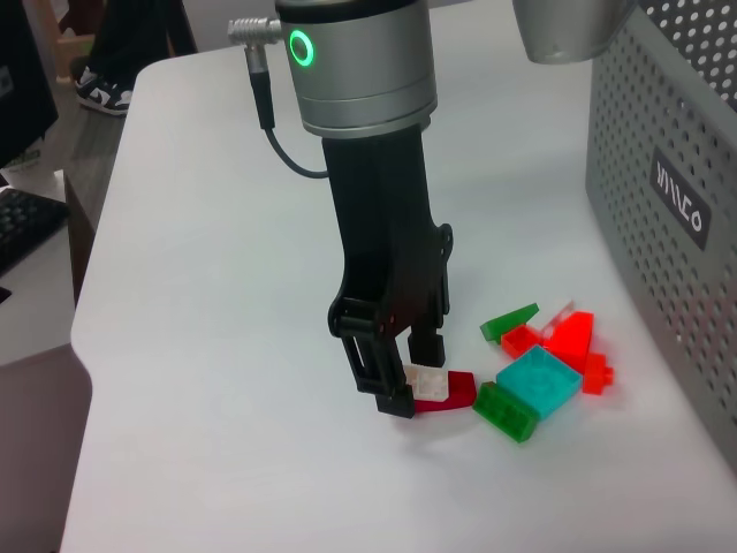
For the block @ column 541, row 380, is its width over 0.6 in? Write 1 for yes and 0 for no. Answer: 1
